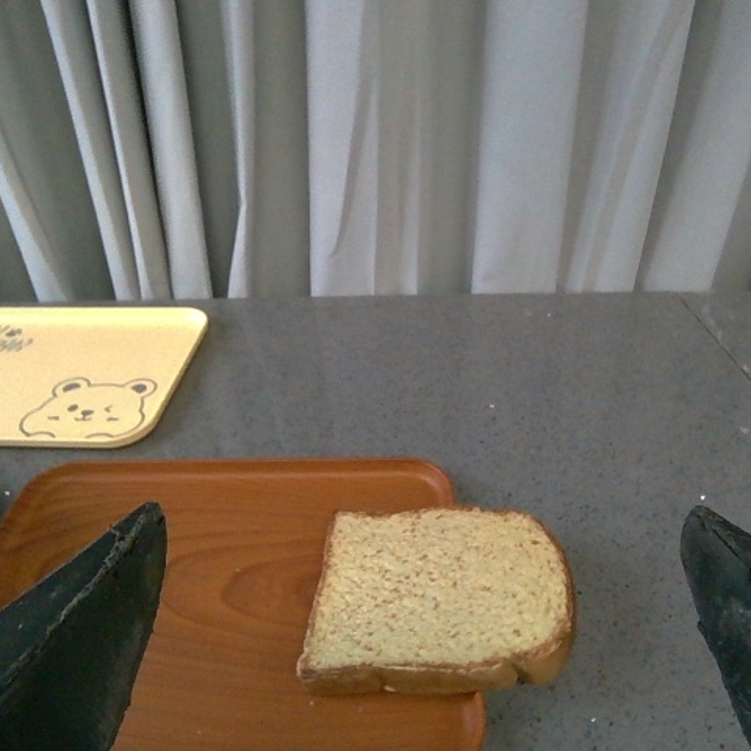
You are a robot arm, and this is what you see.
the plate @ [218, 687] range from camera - 32.9 cm
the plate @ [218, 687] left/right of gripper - left
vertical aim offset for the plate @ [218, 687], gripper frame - 23.5 cm down
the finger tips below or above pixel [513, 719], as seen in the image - above
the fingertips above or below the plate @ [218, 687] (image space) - above
